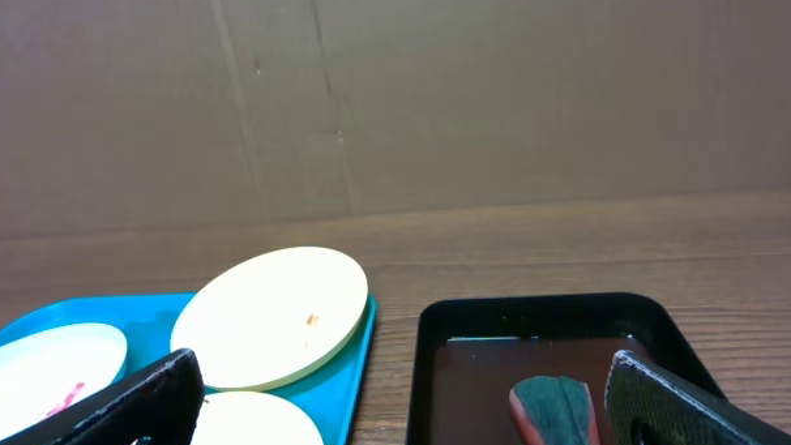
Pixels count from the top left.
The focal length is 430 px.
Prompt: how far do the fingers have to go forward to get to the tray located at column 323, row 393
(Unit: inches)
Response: 6.9 in

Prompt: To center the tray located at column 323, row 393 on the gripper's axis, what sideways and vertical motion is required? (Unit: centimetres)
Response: Left: 6.4 cm; down: 19.5 cm

